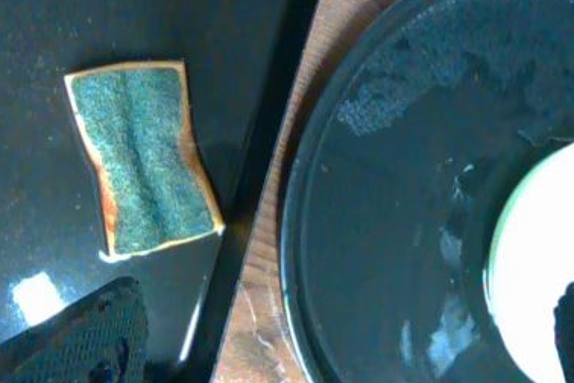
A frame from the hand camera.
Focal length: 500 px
Which border of the image, right or left, is farther from the round tray at (469, 56)? Answer in JSON.
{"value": "left"}
A hand reaching in from which edge of the photo is more likely to knock the sponge, left or right? Answer in JSON.
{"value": "left"}
